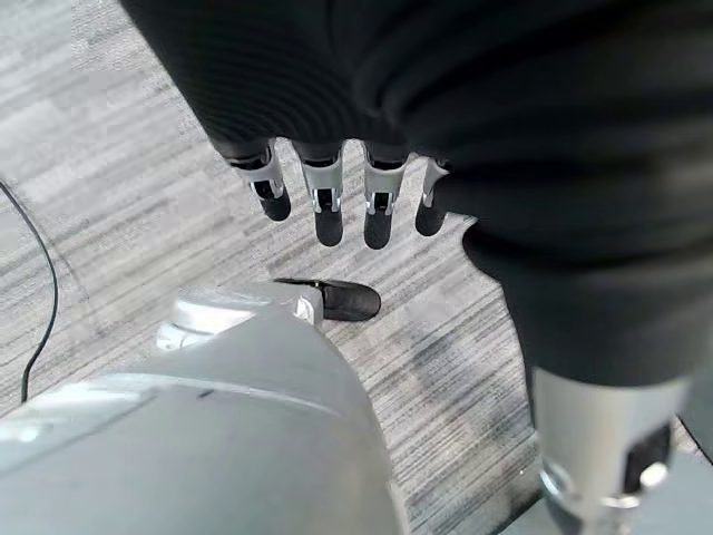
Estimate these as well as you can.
The point at 202,424 sits 13cm from the camera.
The distance of the point at 185,470 from the point at 546,513 is about 55cm.
The distance from the point at 292,204 to the point at 202,424 is 44cm.
The distance separating the point at 195,467 and the point at 416,128 is roughly 11cm.
